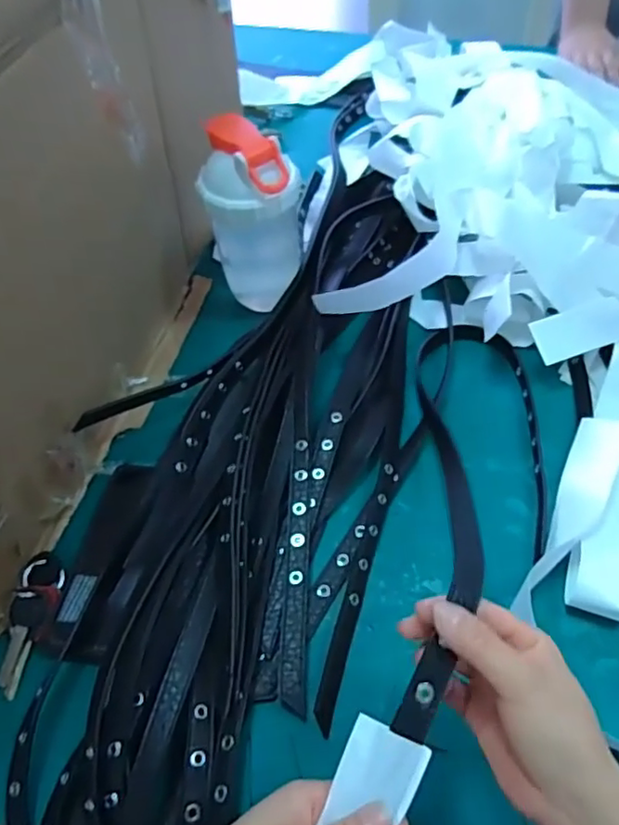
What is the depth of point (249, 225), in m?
0.566
